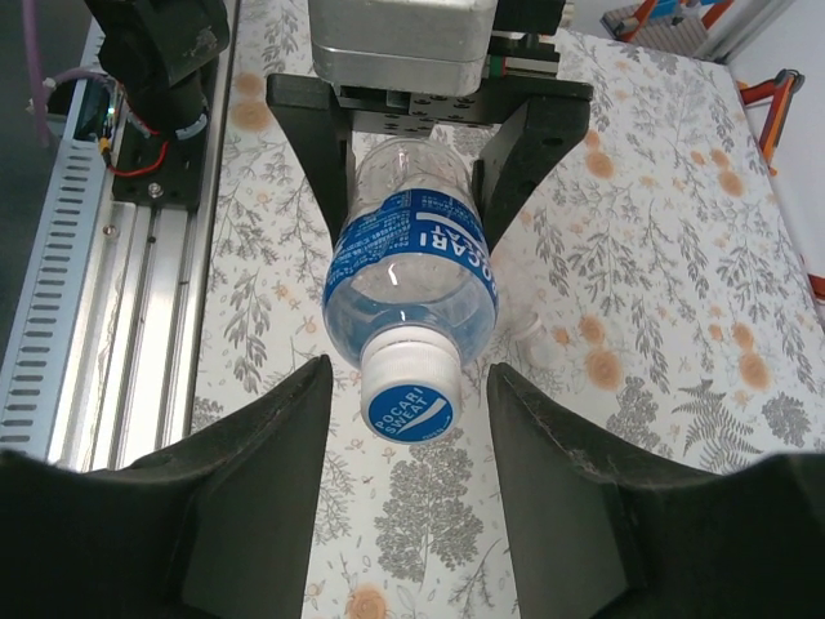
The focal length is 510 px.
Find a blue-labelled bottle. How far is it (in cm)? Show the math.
Pixel: (410, 299)
Opposite edges: (330, 267), (495, 315)
Span in the image = sqrt((495 - 330)^2 + (315 - 267)^2) = 172 px
Physical span: about 6.0 cm
Depth = focal length * physical span / span in the image = 510 * 6.0 / 172 = 17.8 cm
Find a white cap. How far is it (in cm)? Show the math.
Pixel: (410, 364)
Opposite edges: (411, 326), (411, 442)
Span in the image = 442 - 326 = 116 px
Physical span: about 3.5 cm
Depth = focal length * physical span / span in the image = 510 * 3.5 / 116 = 15.4 cm
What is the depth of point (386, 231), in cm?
17.3
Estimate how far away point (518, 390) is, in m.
0.12
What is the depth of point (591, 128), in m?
0.64
